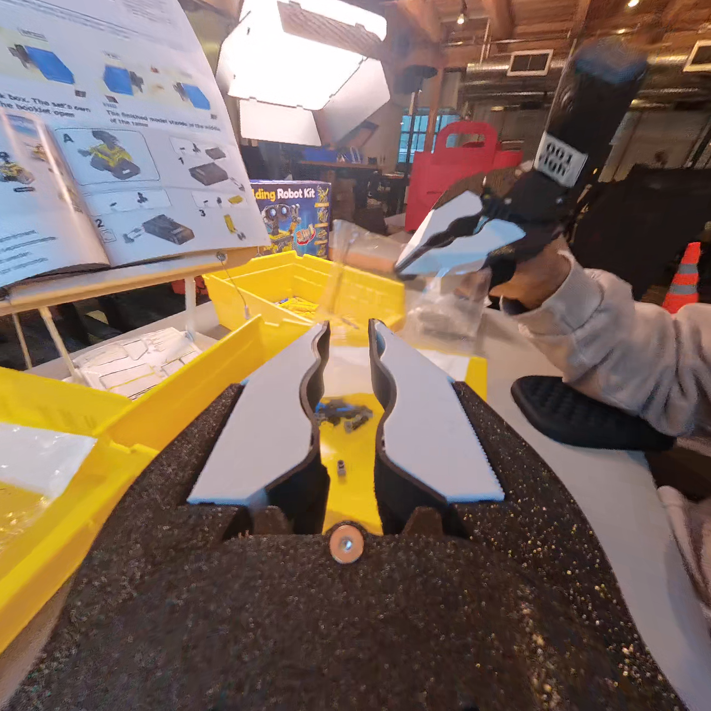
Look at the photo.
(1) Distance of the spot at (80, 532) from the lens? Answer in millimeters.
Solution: I'd say 204 mm.
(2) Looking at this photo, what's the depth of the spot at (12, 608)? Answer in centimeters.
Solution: Roughly 17 cm.
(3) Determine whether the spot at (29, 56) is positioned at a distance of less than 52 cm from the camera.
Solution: yes
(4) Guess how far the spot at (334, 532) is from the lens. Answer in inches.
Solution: The spot at (334, 532) sits about 2 in away.
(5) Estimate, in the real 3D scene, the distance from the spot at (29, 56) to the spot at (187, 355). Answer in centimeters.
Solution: Roughly 32 cm.
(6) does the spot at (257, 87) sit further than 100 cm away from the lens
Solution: no
